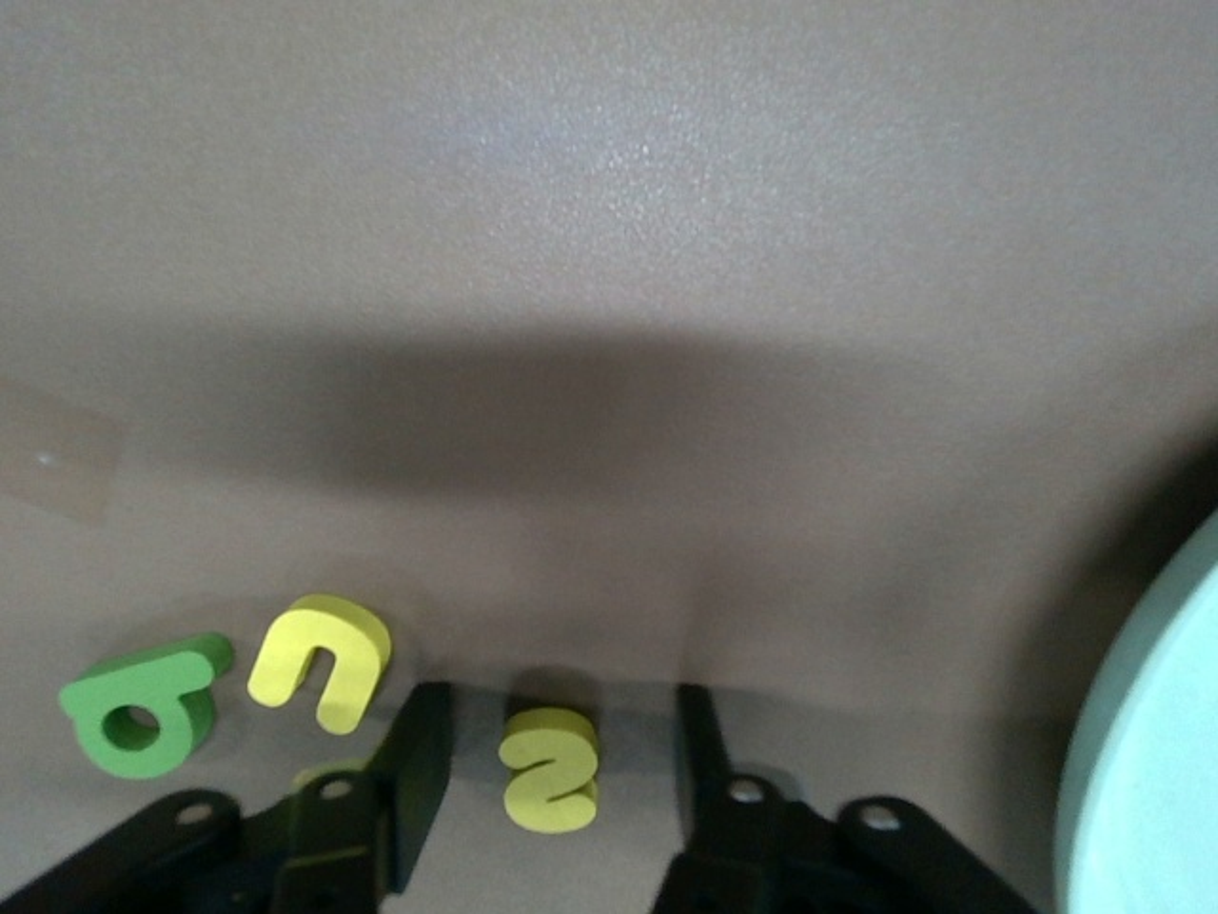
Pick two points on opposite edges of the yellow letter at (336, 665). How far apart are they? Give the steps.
Physical size ≈ 2.4 cm
Edge pixels: (265, 636), (377, 682)
Size in the image = √((377 - 265)² + (682 - 636)²) = 121 px
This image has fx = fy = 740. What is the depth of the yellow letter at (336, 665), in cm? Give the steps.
Depth = focal length × physical size / size in the image = 740 × 2.4 / 121 = 14.7 cm
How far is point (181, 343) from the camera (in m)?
0.138
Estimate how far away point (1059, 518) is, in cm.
14.5
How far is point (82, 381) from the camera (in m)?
0.139
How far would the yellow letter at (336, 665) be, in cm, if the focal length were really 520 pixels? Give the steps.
Depth = focal length × physical size / size in the image = 520 × 2.4 / 121 = 10.3 cm
